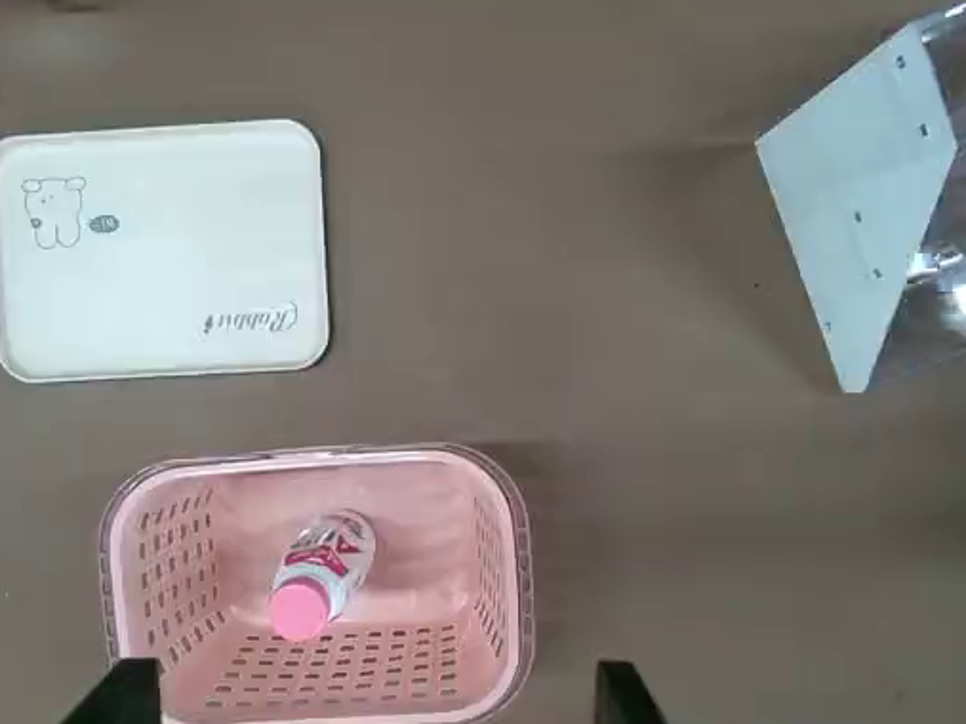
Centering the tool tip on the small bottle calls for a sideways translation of 6 centimeters left.
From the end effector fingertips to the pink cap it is 33 centimeters.
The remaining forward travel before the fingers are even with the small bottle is 34 centimeters.
